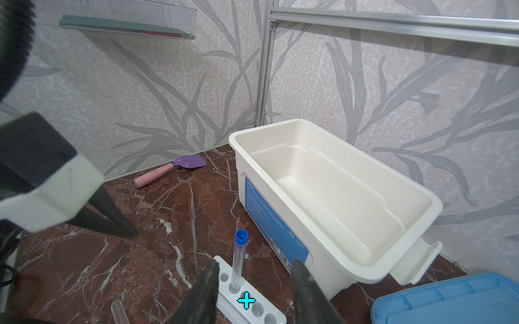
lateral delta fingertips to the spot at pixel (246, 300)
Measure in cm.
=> left 0.7 cm
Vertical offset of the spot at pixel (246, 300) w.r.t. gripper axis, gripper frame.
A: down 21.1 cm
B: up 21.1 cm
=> A
